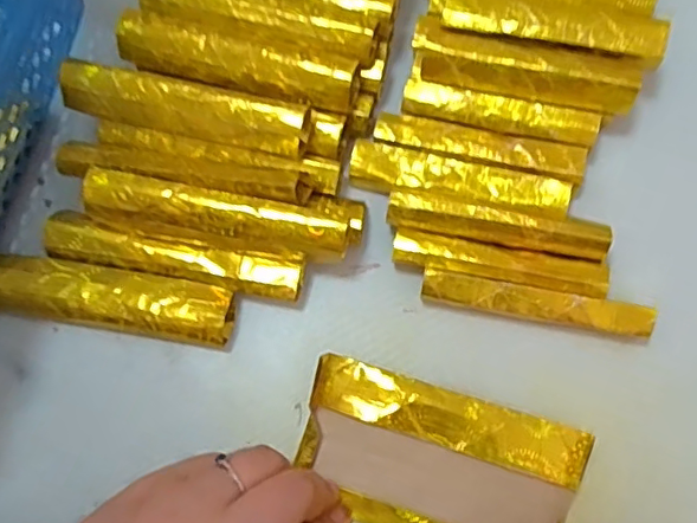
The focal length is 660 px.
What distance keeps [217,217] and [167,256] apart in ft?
0.131

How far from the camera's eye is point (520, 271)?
0.329 metres

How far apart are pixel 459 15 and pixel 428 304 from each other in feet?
0.509

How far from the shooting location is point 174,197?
329mm

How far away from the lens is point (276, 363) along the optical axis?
0.348 m

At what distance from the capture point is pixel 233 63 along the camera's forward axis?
1.175ft

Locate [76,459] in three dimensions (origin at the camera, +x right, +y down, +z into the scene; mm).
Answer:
(-139, 101, 343)

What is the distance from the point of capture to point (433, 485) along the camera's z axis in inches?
12.78

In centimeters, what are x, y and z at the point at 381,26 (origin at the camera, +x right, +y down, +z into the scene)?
(1.8, -12.6, 35.7)

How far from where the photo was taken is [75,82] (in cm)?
35.3

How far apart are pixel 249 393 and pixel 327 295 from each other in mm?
65

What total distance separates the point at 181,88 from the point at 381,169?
0.365 feet

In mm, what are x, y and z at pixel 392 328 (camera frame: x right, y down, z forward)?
(23, 35, 347)

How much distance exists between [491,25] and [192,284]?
20.9 centimetres

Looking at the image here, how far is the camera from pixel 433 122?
0.357m

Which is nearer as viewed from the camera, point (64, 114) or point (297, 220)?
point (297, 220)

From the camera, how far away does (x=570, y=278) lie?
0.326 meters

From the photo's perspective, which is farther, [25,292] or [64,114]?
[64,114]

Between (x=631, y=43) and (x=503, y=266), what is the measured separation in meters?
0.133

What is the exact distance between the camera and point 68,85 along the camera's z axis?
1.163 ft

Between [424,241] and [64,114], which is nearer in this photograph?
[424,241]
